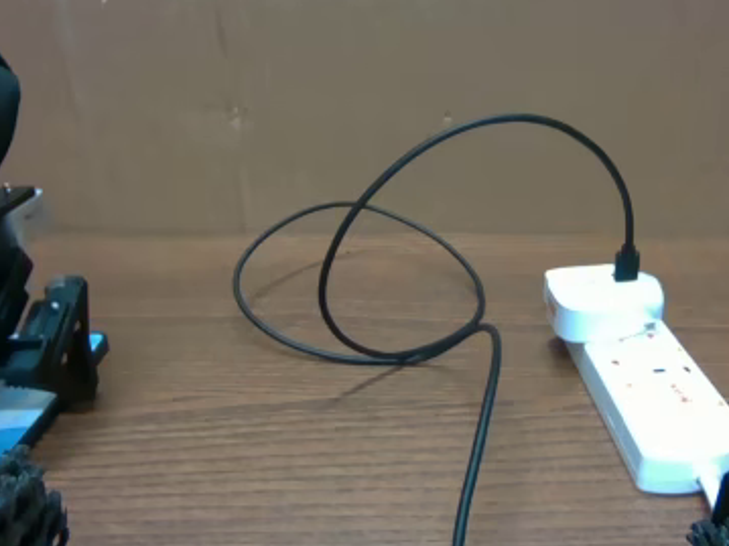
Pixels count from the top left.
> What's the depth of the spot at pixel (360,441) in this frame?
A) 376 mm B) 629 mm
A)
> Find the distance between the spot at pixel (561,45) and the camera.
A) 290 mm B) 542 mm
B)
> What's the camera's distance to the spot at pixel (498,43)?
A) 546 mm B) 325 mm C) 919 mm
A)
